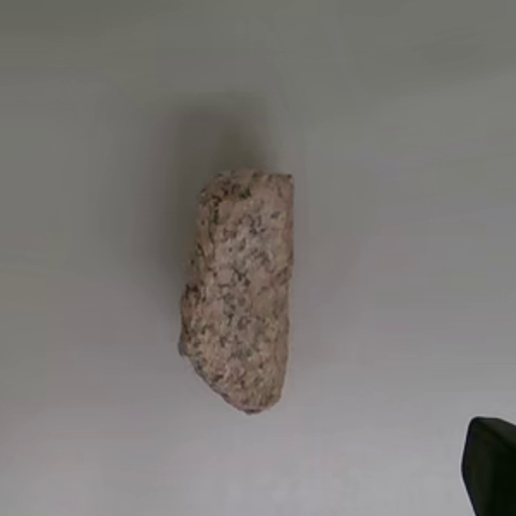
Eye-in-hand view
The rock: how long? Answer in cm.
6 centimetres
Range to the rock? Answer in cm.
16 centimetres
